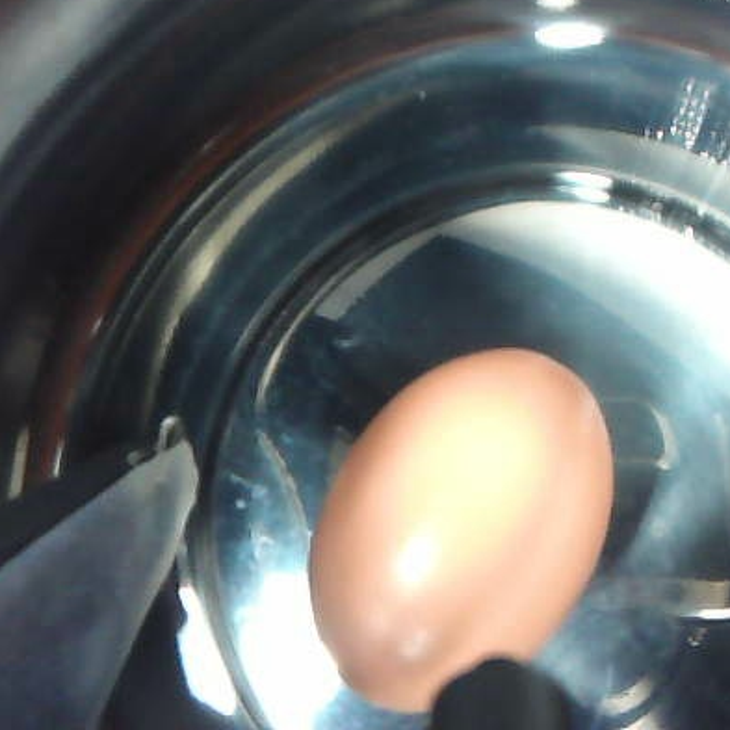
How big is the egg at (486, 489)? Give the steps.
Physical size ≈ 5.7 cm
Edge pixels: (353, 690), (567, 369)
Size in the image = √((567 − 353)² + (690 − 369)²) = 386 px
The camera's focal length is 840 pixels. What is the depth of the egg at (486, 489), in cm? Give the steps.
Depth = focal length × physical size / size in the image = 840 × 5.7 / 386 = 12.4 cm
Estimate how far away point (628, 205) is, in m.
0.180
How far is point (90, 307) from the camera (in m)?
0.142
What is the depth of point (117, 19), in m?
0.108
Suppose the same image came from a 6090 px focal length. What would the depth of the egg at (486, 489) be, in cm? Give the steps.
Depth = focal length × physical size / size in the image = 6090 × 5.7 / 386 = 89.9 cm
